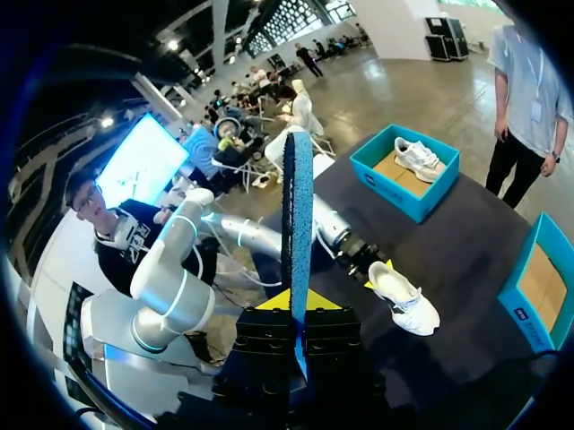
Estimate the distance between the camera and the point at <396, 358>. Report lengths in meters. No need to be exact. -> Approx. 0.4 meters.
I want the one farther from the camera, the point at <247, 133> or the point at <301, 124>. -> The point at <247, 133>.
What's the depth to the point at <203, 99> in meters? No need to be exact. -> Approx. 5.1 meters.
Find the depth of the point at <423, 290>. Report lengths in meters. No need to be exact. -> Approx. 0.5 meters.
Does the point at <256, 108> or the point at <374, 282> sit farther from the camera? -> The point at <256, 108>.
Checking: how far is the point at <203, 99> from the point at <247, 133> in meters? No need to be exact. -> Approx. 4.0 meters.
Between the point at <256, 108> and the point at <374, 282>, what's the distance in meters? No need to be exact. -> Approx. 5.1 meters.
